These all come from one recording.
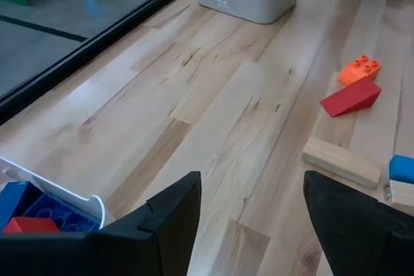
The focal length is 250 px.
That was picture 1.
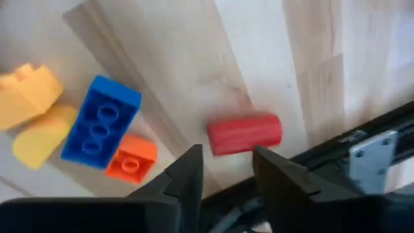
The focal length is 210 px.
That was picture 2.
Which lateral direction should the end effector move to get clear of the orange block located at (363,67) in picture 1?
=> left
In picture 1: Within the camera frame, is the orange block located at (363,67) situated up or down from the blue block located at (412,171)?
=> up
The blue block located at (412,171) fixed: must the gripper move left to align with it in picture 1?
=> nope
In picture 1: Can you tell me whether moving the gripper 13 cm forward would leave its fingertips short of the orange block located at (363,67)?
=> yep
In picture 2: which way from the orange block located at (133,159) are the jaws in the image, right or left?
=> right
